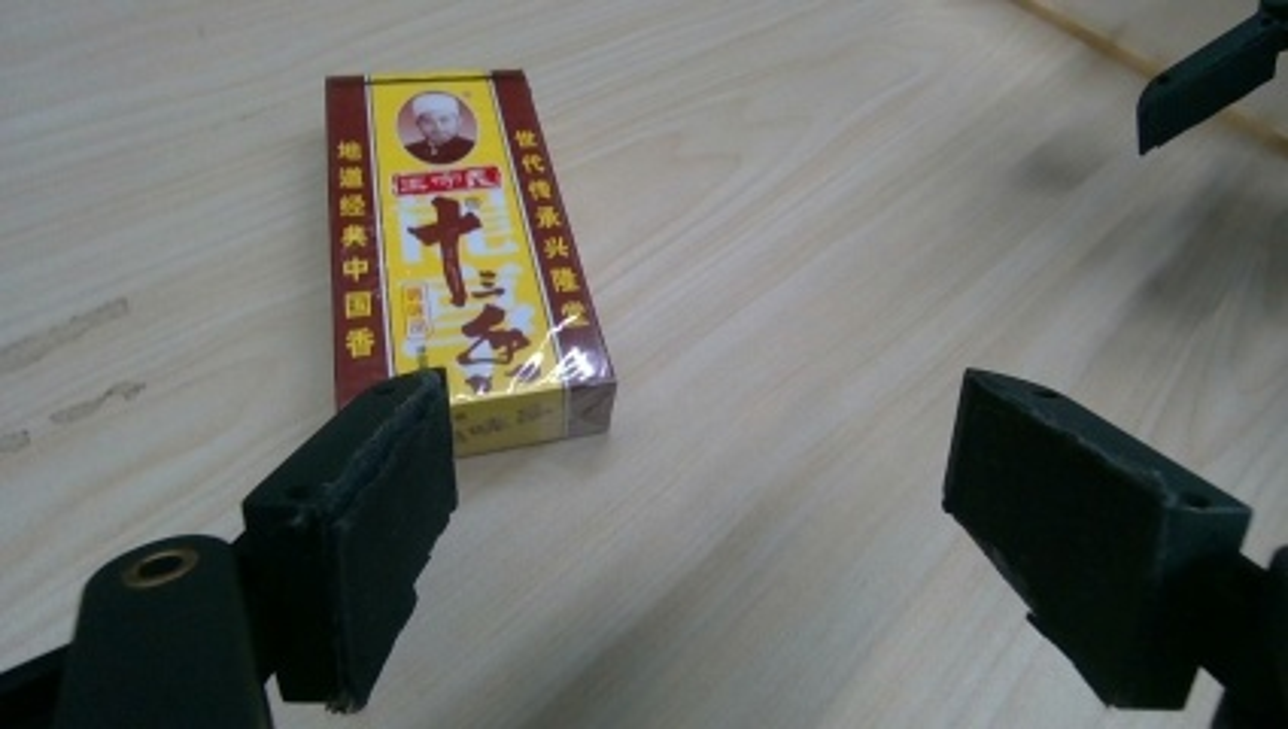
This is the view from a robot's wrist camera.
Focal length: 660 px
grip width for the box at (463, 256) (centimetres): 5.8
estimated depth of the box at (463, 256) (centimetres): 16.0
